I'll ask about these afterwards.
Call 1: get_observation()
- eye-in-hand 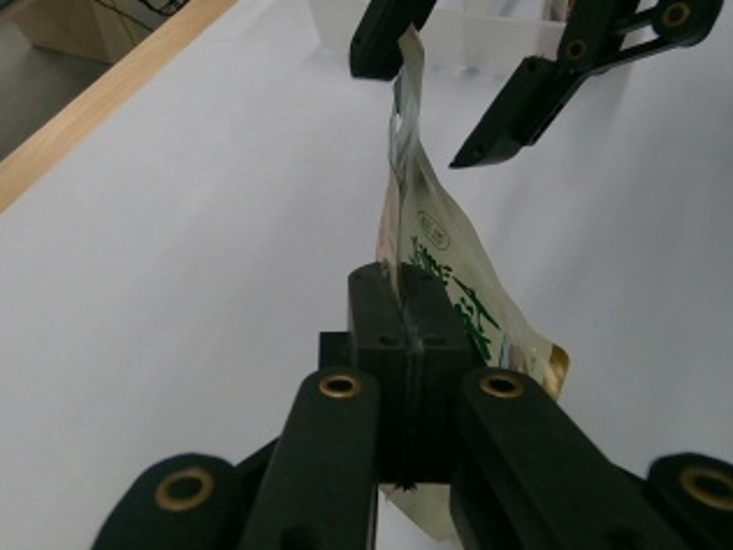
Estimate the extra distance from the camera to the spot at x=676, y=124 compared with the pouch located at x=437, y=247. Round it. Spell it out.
Seven inches

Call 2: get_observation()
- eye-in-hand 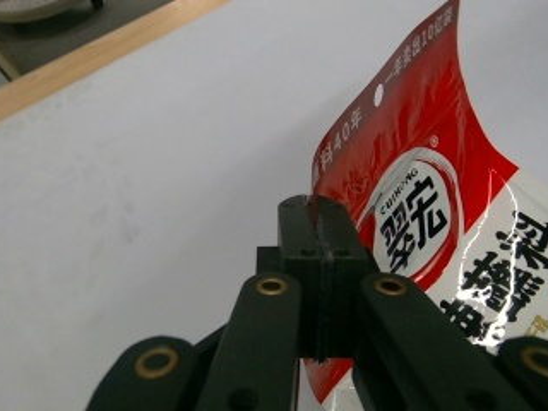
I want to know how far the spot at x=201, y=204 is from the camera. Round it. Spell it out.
Ten inches

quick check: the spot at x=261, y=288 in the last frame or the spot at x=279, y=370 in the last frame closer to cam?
The spot at x=279, y=370 in the last frame

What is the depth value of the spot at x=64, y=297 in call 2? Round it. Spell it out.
Nine inches

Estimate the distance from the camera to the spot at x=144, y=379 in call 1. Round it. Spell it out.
Eleven inches

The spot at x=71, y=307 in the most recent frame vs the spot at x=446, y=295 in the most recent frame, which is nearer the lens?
The spot at x=446, y=295 in the most recent frame

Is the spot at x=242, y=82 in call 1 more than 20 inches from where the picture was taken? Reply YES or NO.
NO

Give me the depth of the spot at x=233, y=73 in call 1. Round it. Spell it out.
Seventeen inches

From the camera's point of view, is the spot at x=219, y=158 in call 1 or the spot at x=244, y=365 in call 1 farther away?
The spot at x=219, y=158 in call 1

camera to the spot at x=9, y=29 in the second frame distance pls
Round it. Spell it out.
Sixty-two inches

